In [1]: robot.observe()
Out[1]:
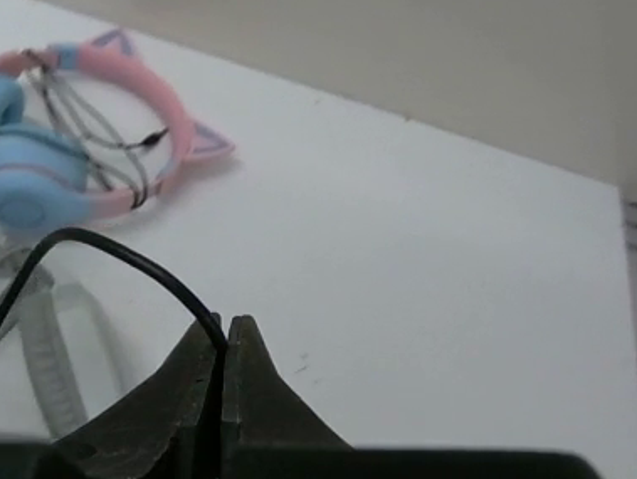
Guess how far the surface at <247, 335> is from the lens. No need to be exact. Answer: Looks like 5 inches.
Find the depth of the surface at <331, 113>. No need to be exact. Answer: Depth: 26 inches.
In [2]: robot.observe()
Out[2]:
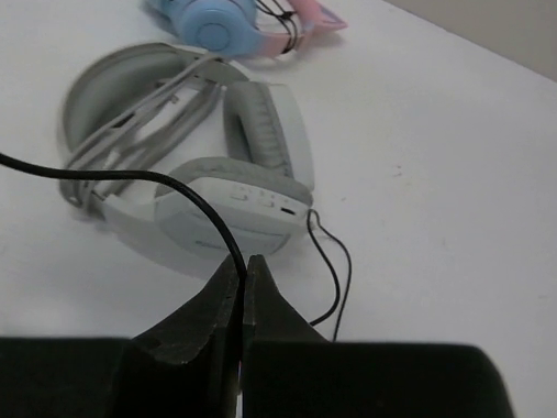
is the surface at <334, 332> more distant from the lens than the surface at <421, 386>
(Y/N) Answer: Y.
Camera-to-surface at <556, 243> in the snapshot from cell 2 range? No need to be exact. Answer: The camera is 20 inches from the surface at <556, 243> in the snapshot from cell 2.
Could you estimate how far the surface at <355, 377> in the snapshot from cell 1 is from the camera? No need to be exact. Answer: It's roughly 20 inches from the lens.
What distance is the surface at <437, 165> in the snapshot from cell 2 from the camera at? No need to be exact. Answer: The camera is 20 inches from the surface at <437, 165> in the snapshot from cell 2.
